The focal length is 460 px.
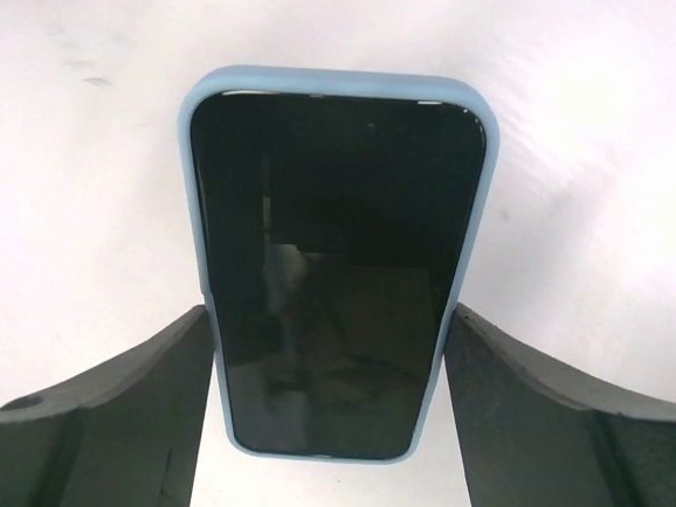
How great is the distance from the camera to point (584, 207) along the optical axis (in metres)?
0.206

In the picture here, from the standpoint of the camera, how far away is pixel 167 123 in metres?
0.260

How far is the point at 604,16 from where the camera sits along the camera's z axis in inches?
7.58

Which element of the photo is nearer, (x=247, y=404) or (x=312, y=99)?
(x=312, y=99)

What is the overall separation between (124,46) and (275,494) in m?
0.285

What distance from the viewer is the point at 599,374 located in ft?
0.711

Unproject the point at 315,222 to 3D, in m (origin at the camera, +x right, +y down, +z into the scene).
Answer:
(-0.006, -0.008, 0.118)

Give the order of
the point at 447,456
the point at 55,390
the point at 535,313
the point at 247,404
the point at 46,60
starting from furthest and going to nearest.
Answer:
the point at 46,60 > the point at 447,456 > the point at 535,313 > the point at 247,404 > the point at 55,390

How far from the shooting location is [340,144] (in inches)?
4.13

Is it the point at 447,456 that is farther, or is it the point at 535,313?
the point at 447,456

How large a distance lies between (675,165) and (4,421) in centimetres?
23.9

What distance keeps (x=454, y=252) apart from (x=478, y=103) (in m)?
0.039

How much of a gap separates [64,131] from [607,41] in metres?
0.299

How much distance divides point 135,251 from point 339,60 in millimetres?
169

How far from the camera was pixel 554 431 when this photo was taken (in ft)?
0.240

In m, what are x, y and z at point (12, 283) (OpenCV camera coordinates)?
(-0.232, 0.021, 0.320)

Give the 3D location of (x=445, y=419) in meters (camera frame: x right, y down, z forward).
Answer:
(0.058, 0.090, 0.243)

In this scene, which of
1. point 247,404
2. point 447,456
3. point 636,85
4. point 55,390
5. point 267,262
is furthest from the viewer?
point 447,456

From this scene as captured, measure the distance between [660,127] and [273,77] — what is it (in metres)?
0.178

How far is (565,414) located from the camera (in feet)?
0.230

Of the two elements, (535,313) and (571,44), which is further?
(535,313)

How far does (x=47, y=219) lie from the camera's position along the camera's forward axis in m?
0.300

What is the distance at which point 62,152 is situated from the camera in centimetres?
28.6
